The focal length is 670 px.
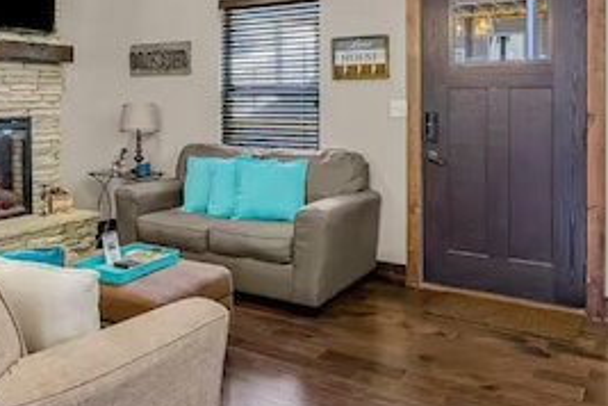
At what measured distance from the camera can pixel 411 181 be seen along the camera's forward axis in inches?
181

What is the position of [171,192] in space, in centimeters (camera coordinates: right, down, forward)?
(-97, -8, 479)

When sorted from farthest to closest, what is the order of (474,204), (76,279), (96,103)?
(96,103) > (474,204) > (76,279)

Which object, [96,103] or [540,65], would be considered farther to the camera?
[96,103]

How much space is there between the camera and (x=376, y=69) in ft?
15.0

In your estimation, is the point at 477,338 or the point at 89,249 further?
the point at 89,249

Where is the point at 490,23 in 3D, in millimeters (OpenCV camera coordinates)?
(1121, -1121, 4259)

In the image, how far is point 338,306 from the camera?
4.21 meters

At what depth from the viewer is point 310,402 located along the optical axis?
9.58 feet

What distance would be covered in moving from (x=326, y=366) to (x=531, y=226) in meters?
1.71

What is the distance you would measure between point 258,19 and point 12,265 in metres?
3.67

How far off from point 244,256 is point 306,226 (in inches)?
18.0

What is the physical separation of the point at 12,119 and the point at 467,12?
339 centimetres

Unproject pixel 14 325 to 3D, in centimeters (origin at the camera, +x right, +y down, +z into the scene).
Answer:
(-66, 27, 148)

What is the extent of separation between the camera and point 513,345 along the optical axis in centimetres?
373

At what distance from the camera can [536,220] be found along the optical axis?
4308mm

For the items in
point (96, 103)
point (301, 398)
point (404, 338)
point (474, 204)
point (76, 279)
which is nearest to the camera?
point (76, 279)

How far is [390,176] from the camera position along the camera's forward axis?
468 cm

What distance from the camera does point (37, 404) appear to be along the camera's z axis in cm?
135

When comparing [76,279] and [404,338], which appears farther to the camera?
[404,338]

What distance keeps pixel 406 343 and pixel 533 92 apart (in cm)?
168

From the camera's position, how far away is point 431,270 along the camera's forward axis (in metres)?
4.65

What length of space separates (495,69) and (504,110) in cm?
25
